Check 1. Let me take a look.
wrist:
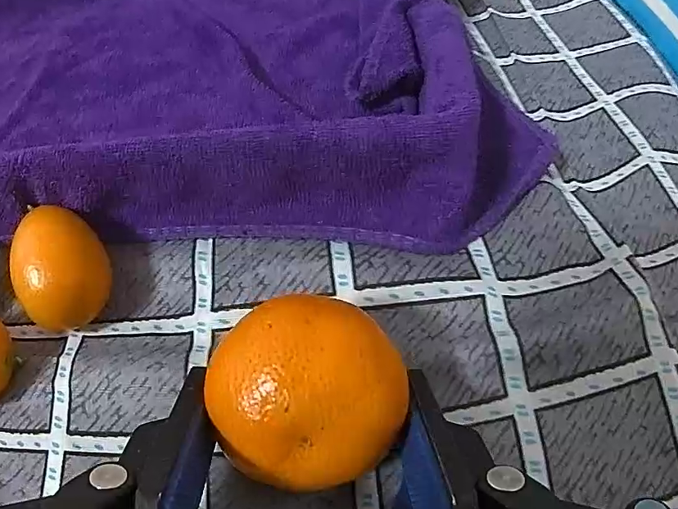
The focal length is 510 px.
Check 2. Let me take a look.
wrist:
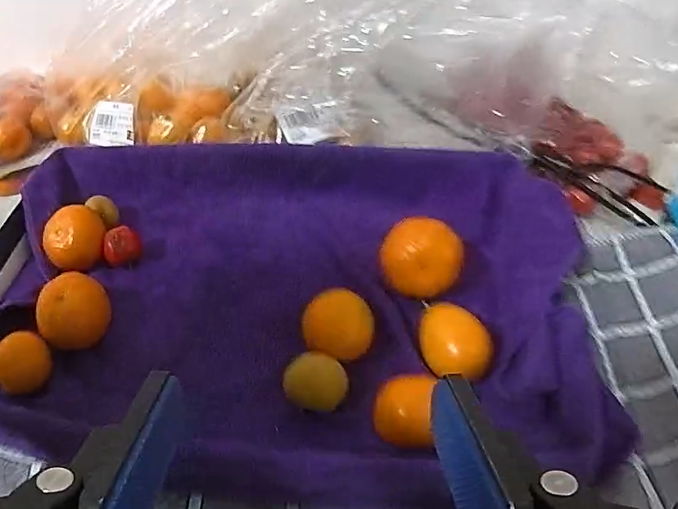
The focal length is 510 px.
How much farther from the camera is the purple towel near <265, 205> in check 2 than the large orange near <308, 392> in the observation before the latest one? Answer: 23.5 cm
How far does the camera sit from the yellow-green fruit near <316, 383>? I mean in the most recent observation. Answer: 21.5 cm
